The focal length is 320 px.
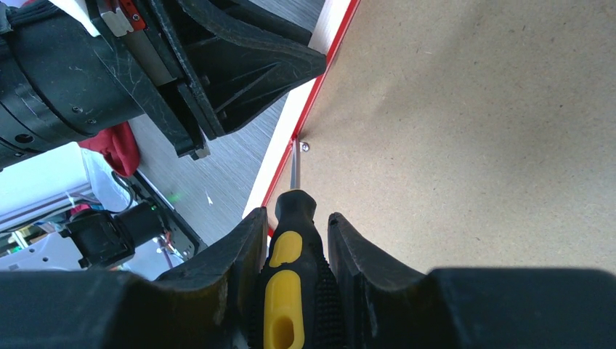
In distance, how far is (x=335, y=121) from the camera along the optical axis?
0.738 feet

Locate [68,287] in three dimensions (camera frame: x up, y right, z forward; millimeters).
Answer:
(-11, -25, 33)

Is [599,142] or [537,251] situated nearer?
[599,142]

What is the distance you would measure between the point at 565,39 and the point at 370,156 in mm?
116

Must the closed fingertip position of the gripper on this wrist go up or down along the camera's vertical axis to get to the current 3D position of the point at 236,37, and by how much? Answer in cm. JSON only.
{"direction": "up", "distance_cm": 8.1}

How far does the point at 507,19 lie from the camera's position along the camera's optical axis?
5.58 inches

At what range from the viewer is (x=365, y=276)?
0.07 meters

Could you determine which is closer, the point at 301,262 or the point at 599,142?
the point at 301,262

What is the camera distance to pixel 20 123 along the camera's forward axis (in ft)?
0.42

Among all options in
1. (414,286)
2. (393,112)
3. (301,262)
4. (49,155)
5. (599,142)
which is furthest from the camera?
(49,155)

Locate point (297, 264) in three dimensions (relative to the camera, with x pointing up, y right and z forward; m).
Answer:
(-0.029, -0.002, 0.105)

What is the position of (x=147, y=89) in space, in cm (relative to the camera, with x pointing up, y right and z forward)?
(3.6, -6.4, 12.9)

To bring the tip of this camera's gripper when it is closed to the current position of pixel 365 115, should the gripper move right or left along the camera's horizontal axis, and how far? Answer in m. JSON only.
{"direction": "right", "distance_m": 0.043}

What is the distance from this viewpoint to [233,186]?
0.37 m

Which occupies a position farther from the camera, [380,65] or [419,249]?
[419,249]

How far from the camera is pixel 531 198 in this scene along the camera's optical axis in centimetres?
16.5

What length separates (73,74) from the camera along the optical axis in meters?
0.13

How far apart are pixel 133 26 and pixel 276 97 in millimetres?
93

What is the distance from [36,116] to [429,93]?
0.619 ft

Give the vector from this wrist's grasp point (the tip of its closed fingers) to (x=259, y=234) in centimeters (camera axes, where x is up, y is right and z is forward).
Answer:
(-0.2, -1.3, -3.8)

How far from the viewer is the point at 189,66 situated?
133 mm

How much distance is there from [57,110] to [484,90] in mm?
198

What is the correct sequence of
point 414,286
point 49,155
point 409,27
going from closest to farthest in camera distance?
point 414,286 → point 409,27 → point 49,155

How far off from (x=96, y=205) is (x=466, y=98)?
86.7cm

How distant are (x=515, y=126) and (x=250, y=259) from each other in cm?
14.7

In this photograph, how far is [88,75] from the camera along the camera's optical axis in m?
0.13

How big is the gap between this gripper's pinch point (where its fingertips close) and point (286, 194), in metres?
0.01
